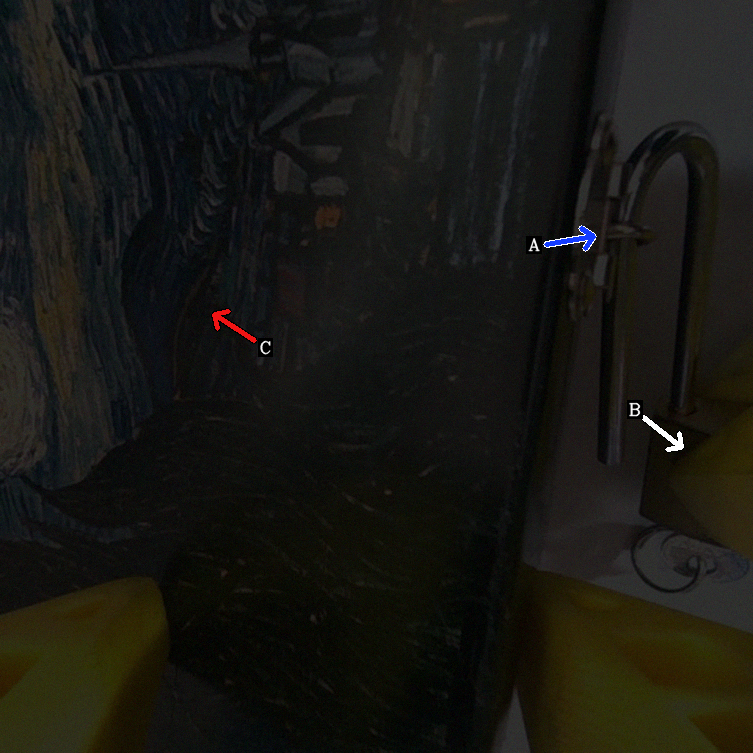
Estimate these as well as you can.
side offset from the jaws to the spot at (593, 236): Right: 0.026m.
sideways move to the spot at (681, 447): Right: 0.067m.
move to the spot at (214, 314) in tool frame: Left: 0.016m / up: 0.044m / forward: 0.007m.
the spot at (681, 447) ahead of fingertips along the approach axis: 0.031m.
